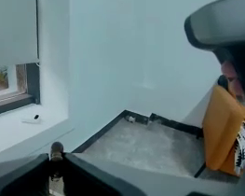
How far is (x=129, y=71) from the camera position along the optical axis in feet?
4.690

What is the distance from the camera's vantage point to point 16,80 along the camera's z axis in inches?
30.71

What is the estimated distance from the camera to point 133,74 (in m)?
1.552

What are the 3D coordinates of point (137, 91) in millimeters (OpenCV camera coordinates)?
(159, -74, 1601)

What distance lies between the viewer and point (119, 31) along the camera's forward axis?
103.9 cm

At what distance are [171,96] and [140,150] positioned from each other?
640 mm

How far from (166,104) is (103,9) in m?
1.112

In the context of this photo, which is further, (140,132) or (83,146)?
(140,132)

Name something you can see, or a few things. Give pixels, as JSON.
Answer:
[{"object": "thin spoon handle", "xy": [55, 149]}]

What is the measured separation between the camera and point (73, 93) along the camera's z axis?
27.32 inches

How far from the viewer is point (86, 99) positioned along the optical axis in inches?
32.42

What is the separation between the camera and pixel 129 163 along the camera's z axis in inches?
40.52

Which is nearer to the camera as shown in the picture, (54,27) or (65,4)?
(65,4)

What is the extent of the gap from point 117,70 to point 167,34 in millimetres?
634

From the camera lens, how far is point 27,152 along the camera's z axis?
49.8 cm

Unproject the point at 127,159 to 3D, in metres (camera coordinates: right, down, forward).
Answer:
(0.054, 0.450, 1.069)

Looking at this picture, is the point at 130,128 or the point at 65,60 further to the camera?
the point at 130,128

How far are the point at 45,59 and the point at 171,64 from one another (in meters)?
1.175
